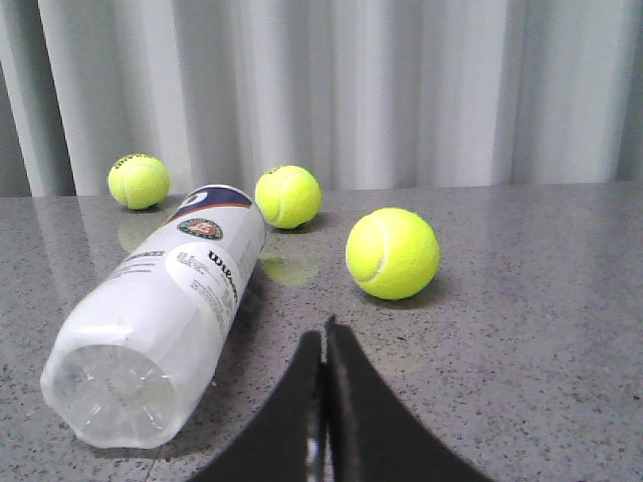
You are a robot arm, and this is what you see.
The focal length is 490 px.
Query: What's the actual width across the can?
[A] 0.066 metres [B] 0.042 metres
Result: [A]
